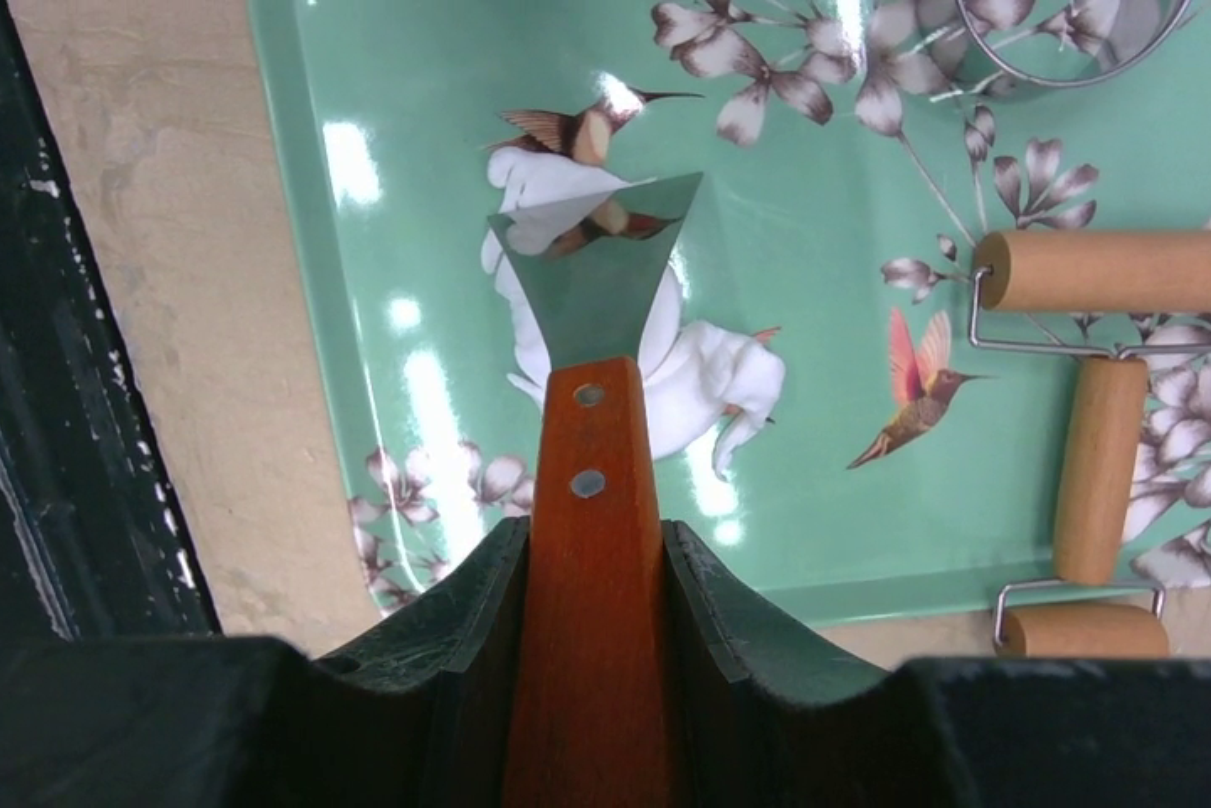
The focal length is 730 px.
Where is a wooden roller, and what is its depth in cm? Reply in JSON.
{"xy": [1058, 630], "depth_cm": 29.5}
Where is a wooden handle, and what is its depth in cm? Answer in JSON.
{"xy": [1102, 436], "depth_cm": 27.9}
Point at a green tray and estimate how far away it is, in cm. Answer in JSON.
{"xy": [885, 169], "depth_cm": 28.3}
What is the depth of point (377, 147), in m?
0.283
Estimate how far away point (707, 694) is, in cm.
7.8
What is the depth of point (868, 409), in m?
0.305
